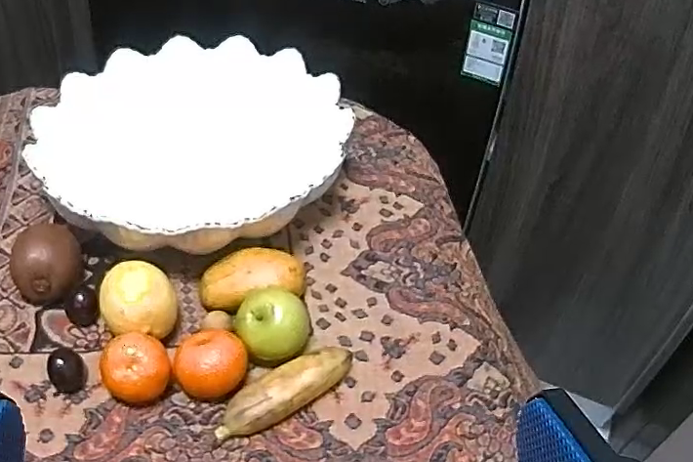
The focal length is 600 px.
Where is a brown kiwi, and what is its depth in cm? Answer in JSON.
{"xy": [46, 253], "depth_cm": 42.3}
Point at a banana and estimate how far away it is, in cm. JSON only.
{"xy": [285, 390], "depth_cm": 36.5}
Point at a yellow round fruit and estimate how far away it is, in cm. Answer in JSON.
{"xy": [139, 297], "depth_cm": 39.2}
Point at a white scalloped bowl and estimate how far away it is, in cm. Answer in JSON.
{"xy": [273, 121], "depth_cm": 58.9}
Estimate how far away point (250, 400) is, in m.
0.362
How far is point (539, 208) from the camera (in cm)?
66.7
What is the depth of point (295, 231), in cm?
50.1
